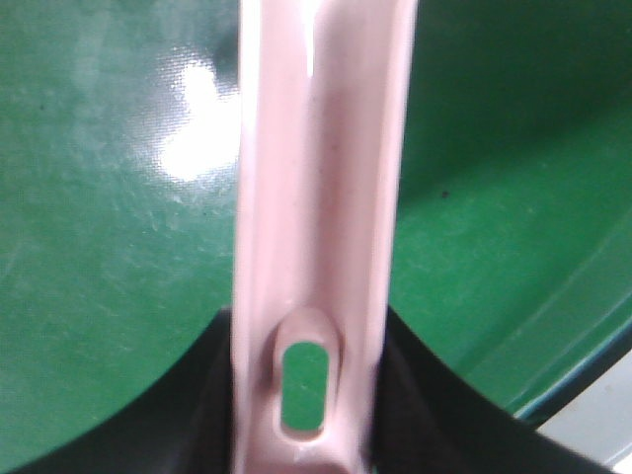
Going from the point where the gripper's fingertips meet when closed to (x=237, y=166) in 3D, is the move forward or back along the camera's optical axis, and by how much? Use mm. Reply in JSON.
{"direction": "forward", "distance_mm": 55}

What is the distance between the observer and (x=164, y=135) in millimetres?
172

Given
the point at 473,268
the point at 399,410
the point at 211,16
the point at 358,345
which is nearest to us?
the point at 399,410

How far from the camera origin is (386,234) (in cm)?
10.3

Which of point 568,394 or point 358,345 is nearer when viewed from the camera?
point 358,345

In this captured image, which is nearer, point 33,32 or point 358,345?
point 358,345

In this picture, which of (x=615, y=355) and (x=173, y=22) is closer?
(x=173, y=22)

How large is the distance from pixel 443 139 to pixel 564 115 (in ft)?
0.123

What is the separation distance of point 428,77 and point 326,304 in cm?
8.4

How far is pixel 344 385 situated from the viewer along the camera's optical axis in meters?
0.081

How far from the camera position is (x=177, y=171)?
178mm

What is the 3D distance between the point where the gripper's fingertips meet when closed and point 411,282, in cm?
8.4

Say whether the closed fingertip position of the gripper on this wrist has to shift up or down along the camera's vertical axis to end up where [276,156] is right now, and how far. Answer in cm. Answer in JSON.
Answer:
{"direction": "up", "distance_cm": 4.3}

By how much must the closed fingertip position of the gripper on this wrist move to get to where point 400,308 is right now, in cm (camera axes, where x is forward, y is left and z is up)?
(7.8, -3.9, -0.8)

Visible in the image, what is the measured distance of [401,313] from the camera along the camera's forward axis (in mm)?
200

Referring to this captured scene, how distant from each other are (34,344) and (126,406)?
17.9 cm

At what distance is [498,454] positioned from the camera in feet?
0.216

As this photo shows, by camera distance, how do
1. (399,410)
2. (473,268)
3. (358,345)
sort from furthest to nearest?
(473,268)
(358,345)
(399,410)

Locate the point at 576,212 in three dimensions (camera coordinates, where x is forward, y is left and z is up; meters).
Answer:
(0.173, -0.095, 0.001)

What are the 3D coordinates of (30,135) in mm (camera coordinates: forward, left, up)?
(175, 97, 28)

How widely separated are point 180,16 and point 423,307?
139mm

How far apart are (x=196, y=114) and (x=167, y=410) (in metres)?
0.115

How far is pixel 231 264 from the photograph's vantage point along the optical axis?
19.6 centimetres

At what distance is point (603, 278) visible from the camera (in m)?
0.185

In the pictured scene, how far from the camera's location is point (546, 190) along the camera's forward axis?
0.557 ft

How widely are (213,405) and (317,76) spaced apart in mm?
73

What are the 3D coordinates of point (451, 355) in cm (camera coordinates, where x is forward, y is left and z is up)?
(20.9, -6.3, -6.0)
